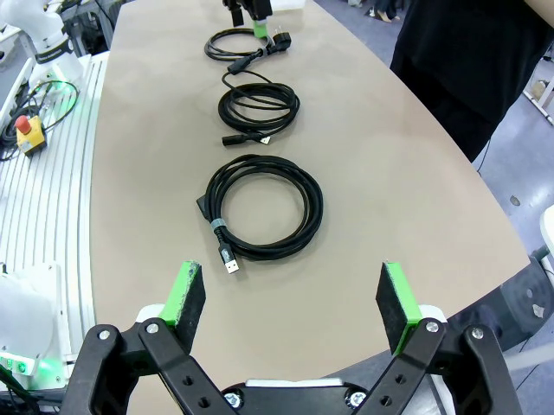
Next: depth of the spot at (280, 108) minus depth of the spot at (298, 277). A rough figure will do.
0.14m.
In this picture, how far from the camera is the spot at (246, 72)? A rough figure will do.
0.56m.
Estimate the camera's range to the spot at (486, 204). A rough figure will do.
0.42m.
